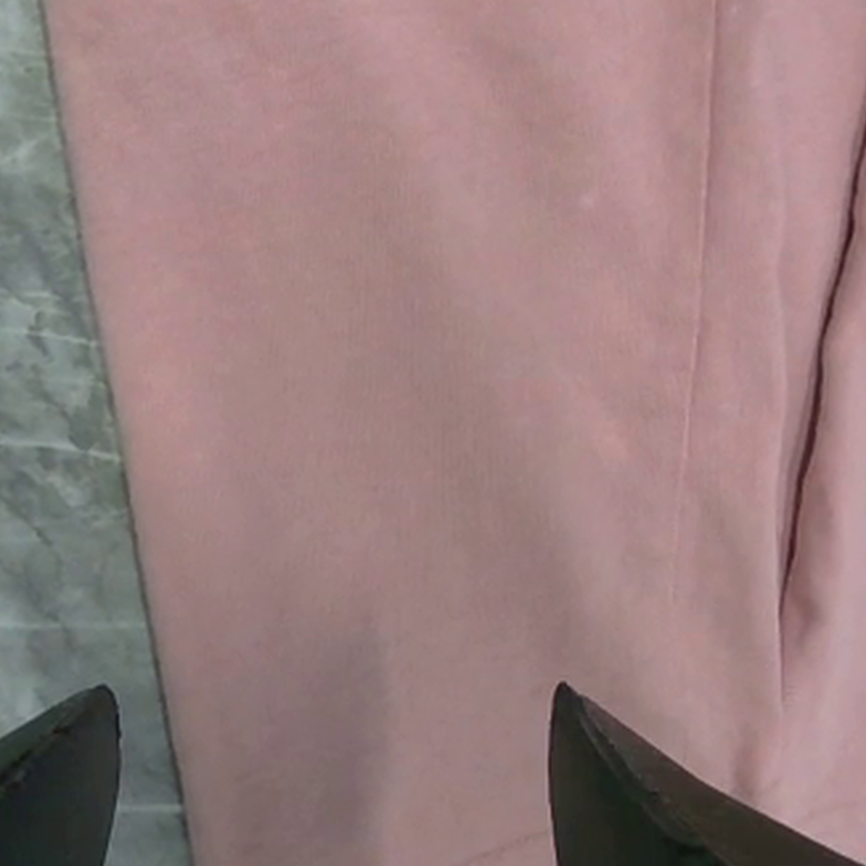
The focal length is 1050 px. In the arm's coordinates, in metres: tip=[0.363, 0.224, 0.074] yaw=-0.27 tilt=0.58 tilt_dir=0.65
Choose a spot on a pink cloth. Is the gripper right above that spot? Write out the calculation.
Pink cloth: pixel (623, 327)
Going straight down, the gripper lands at: (228, 564)
Offset right in the picture ≈ 0.082 m
Offset up in the picture ≈ 0.039 m
Picture right, in the arm's axes = (cos(yaw), sin(yaw)) = (cos(-0.27), sin(-0.27)) = (0.964, -0.267)
Picture up, in the arm's axes = (-sin(yaw), cos(yaw)) = (0.267, 0.964)
Move = offset right * picture right + offset up * picture up = 0.082 * (0.964, -0.267) + 0.039 * (0.267, 0.964) = (0.089, 0.016) m
Target = tip + move = (0.363, 0.224) + (0.089, 0.016) = (0.452, 0.240) m
Distance to move = sqrt(0.089^2 + 0.016^2) = 0.090 m
Lined up (within 0.02 m)? 0.090 >= 0.02, so no
